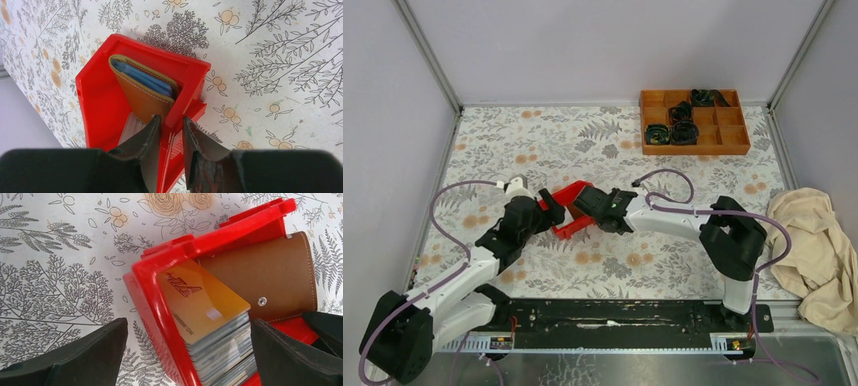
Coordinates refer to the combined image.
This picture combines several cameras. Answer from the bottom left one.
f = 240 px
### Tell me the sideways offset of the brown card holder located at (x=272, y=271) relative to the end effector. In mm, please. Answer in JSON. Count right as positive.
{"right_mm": 76}

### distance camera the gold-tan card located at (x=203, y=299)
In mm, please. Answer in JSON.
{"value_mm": 166}

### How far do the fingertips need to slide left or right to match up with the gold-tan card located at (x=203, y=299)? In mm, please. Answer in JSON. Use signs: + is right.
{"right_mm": 10}

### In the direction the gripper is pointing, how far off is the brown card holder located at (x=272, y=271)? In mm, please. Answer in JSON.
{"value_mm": 74}

